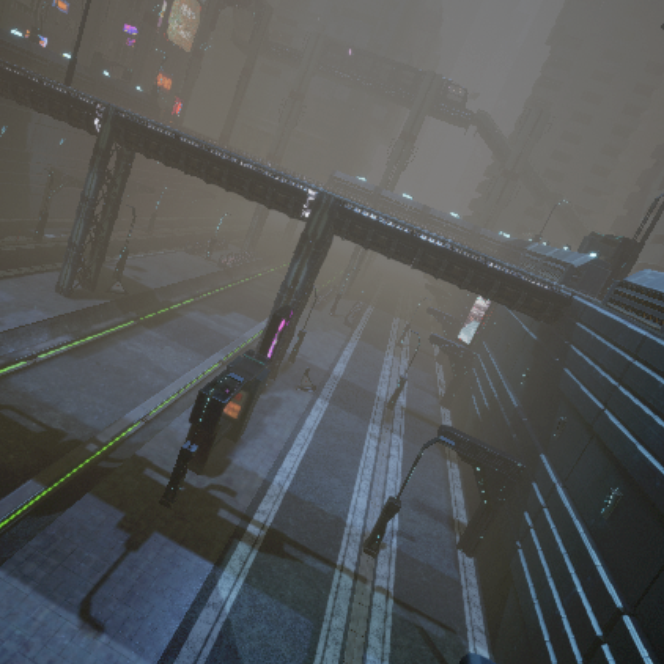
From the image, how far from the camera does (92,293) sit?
1282 inches

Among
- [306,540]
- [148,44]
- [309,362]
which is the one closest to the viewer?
[306,540]

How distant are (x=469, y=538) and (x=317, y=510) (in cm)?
706

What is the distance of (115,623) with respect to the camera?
13.5 m

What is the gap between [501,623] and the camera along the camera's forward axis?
755 inches

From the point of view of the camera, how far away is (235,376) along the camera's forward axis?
16.8 meters

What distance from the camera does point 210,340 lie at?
120ft

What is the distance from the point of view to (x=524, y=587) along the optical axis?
18.2 meters

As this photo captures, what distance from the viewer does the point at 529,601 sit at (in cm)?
1756

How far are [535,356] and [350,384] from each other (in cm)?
1374

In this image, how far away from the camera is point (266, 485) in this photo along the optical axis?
21851 mm

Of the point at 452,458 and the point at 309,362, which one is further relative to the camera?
the point at 309,362

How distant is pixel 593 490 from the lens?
1716 centimetres

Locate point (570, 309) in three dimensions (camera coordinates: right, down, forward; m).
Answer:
(11.06, -1.18, 25.08)

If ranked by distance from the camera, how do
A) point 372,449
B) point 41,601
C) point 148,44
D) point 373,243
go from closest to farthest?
point 41,601
point 373,243
point 372,449
point 148,44

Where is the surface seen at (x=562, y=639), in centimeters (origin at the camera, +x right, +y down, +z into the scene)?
(616, 833, 1512)

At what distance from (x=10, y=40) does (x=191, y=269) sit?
75.7 feet

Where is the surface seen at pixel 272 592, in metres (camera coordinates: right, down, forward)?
(-2.03, 8.41, 16.86)

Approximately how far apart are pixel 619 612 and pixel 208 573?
11.3 m

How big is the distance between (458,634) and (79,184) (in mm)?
41785

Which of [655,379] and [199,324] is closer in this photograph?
[655,379]

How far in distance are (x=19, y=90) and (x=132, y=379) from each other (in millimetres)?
18574

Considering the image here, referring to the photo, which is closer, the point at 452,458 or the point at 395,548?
the point at 395,548
